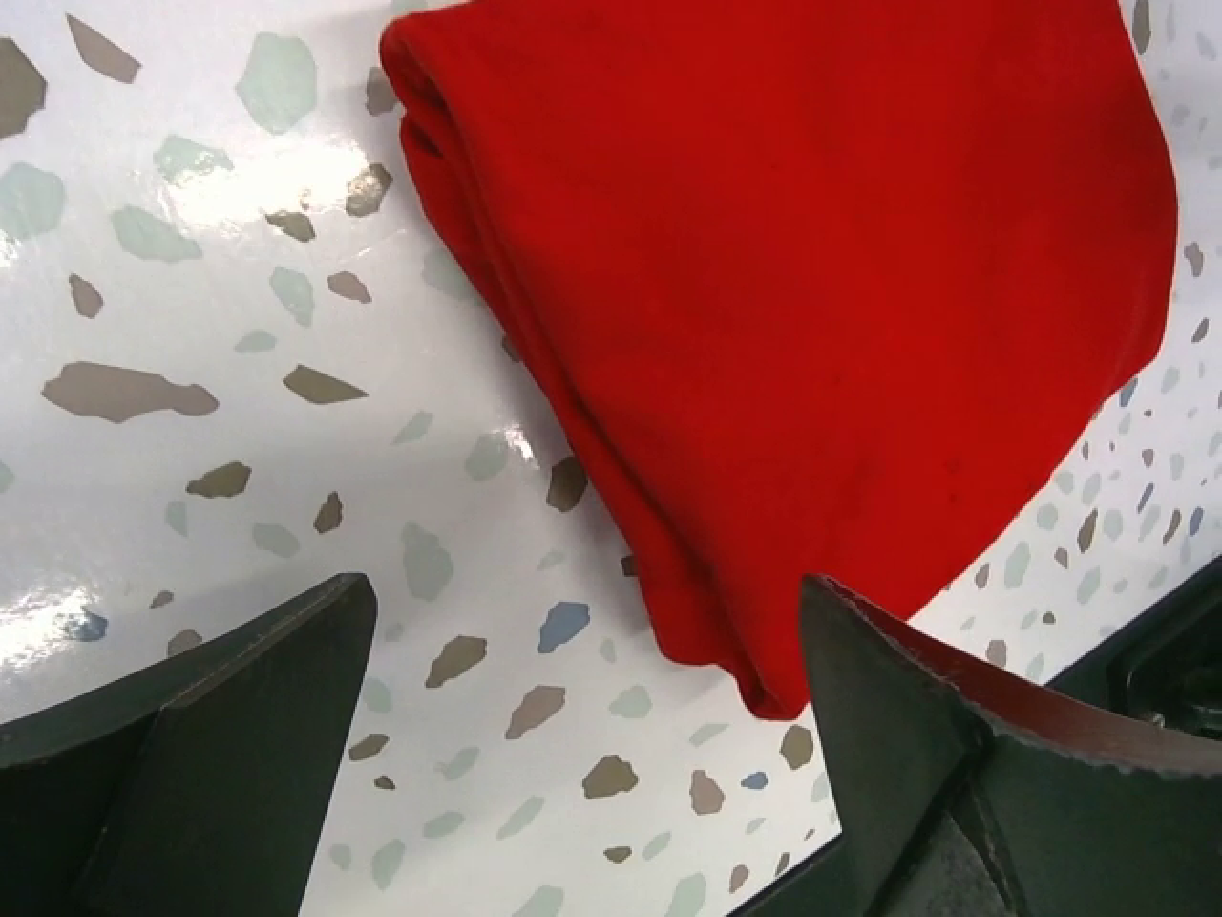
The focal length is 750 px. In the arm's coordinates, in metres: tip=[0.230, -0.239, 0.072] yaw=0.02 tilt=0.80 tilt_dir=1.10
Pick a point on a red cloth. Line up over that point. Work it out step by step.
Red cloth: pixel (821, 262)
Where the gripper would land: (491, 523)
Error right in the picture: about 0.088 m
Error up in the picture: about 0.072 m
Picture right, in the arm's axes = (cos(yaw), sin(yaw)) = (cos(0.02), sin(0.02)) = (1.000, 0.020)
Picture up, in the arm's axes = (-sin(yaw), cos(yaw)) = (-0.020, 1.000)
Move = error right * picture right + error up * picture up = 0.088 * (1.000, 0.020) + 0.072 * (-0.020, 1.000) = (0.087, 0.074) m
New position = tip + move = (0.230, -0.239) + (0.087, 0.074) = (0.317, -0.165) m
Length of the move = sqrt(0.087^2 + 0.074^2) = 0.114 m
Lined up to begin with (within 0.02 m)? 0.114 >= 0.02, so no
